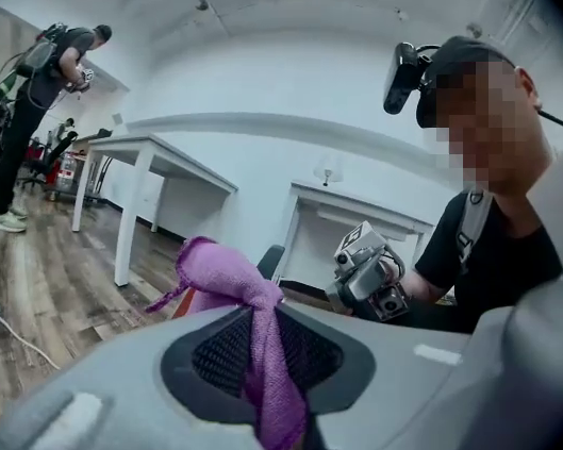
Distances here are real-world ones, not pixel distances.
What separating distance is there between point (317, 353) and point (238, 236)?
4.728 feet

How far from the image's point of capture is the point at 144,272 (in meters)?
0.75

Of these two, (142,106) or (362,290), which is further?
(142,106)

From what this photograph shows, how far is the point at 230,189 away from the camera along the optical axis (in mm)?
1373

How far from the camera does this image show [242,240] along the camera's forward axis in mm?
1443

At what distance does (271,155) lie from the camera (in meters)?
1.43

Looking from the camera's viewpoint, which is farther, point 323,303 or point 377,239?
point 323,303

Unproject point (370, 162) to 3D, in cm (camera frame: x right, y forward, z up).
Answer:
(78.8, 129.4, 54.3)

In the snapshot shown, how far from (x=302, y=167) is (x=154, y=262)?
4.652 feet

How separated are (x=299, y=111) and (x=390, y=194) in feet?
3.50

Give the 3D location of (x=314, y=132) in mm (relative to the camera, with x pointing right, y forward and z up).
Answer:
(321, 1383, 855)

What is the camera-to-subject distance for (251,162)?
4.801 feet

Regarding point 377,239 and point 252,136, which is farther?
point 252,136

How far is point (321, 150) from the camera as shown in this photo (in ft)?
4.48

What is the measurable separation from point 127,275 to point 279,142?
5.058 ft

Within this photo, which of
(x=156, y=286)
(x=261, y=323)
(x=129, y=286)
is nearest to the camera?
(x=261, y=323)

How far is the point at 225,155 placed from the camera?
1518 millimetres

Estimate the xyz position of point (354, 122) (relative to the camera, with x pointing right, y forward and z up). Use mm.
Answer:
(646, 1211, 867)

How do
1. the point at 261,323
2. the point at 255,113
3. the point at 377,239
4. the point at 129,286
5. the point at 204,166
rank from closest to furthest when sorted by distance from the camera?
the point at 261,323
the point at 377,239
the point at 129,286
the point at 204,166
the point at 255,113

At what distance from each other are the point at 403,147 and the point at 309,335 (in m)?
1.68

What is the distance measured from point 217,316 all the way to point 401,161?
5.708ft

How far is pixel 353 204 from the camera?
774 mm

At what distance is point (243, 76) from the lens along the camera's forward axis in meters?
1.40
